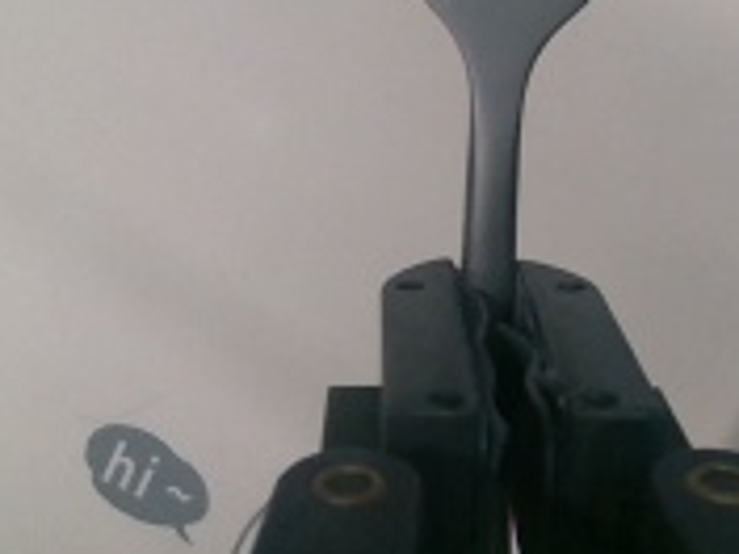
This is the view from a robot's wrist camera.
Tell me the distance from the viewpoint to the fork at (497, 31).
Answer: 9.6 cm.
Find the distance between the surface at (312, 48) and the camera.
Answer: 22.2 cm.
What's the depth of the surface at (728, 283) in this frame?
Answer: 20.1 cm.
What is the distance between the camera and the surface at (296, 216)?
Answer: 21.8 cm.
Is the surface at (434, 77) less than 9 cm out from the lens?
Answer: No.
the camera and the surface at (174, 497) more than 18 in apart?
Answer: No.
